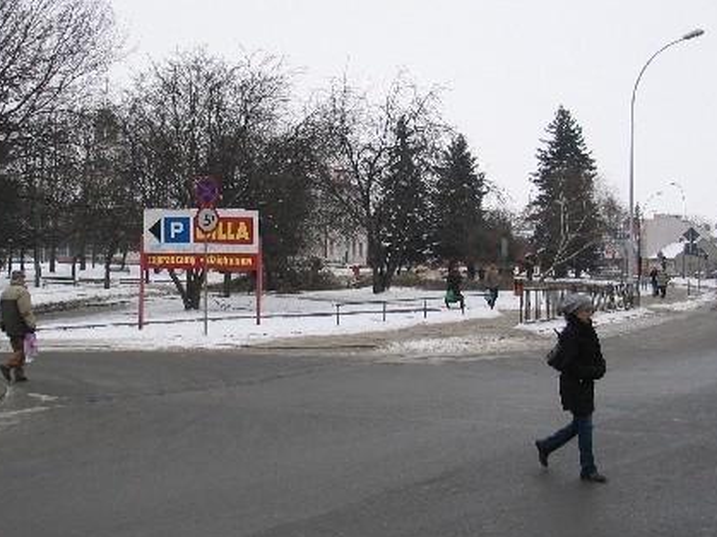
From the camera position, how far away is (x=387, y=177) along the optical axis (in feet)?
169

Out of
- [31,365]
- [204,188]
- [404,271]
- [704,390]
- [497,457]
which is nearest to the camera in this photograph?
[497,457]

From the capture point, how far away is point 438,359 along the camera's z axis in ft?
64.9

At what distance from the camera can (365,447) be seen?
9865mm

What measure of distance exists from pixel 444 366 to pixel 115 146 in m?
21.5

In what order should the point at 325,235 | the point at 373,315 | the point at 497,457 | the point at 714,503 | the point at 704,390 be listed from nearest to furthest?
the point at 714,503 → the point at 497,457 → the point at 704,390 → the point at 373,315 → the point at 325,235

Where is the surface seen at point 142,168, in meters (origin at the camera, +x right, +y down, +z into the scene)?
(-8.24, -3.83, 36.07)

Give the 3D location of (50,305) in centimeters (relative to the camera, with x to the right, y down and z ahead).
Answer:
(-1392, 167, 4247)

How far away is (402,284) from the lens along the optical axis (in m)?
62.1

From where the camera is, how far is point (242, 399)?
44.6 feet

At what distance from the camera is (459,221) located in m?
54.4

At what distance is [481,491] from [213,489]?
2194 mm

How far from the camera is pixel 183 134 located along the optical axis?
37.1m

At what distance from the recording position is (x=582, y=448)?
27.7 feet

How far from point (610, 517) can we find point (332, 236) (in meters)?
46.0

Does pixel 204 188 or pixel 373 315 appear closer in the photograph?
pixel 204 188

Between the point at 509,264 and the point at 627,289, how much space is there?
3678 centimetres

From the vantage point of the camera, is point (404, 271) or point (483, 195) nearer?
point (483, 195)

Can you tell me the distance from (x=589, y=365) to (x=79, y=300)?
3999 cm

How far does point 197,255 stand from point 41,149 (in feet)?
23.3

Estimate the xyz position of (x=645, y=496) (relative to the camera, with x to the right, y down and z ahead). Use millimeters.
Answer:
(2273, 1811, 7762)

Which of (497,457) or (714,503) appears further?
(497,457)

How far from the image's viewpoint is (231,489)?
7833mm
